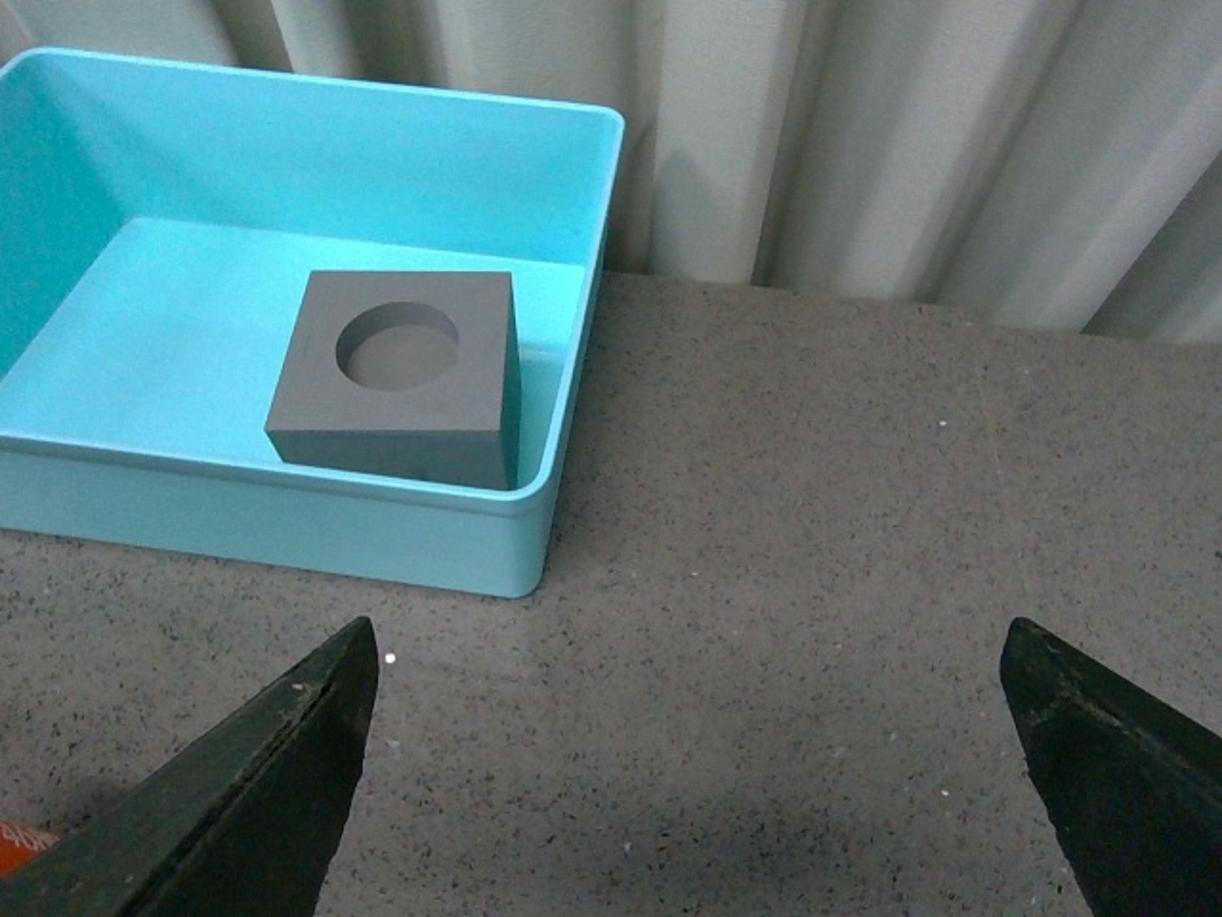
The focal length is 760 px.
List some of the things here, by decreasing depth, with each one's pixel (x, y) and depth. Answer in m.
1. light blue bin: [163, 224], 0.464 m
2. gray block: [388, 373], 0.317 m

